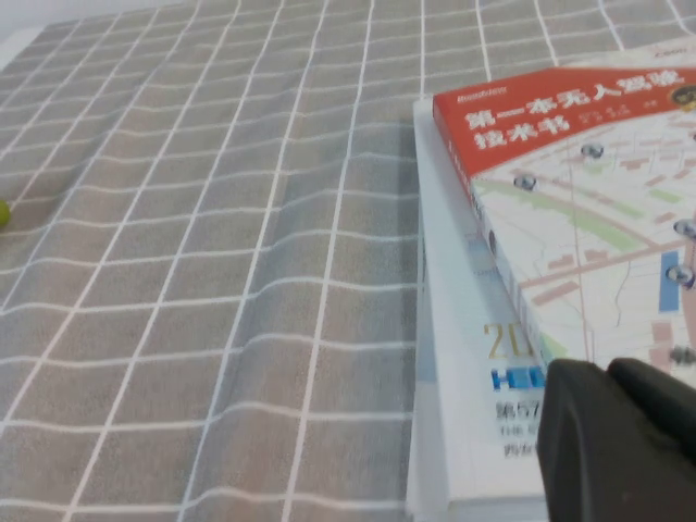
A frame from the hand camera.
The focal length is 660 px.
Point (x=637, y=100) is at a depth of 0.358 m.
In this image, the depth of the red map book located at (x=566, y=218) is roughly 0.304 m.
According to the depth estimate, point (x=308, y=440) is 0.271 m from the camera.
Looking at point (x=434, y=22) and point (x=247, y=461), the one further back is point (x=434, y=22).
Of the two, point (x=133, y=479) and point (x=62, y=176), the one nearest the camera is point (x=133, y=479).
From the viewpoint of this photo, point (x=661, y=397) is 0.095 m away.
